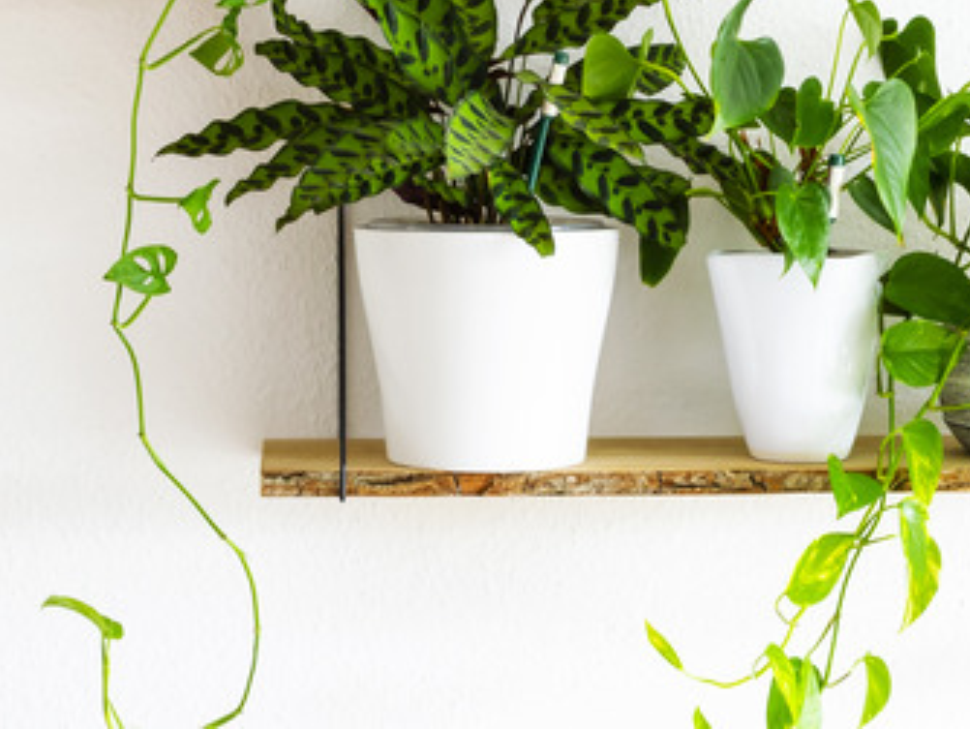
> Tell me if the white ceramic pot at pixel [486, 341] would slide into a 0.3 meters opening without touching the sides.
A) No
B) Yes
B) Yes
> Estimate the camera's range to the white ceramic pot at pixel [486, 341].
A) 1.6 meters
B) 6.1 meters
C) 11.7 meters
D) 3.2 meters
A) 1.6 meters
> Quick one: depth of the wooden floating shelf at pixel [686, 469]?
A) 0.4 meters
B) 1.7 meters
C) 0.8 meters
B) 1.7 meters
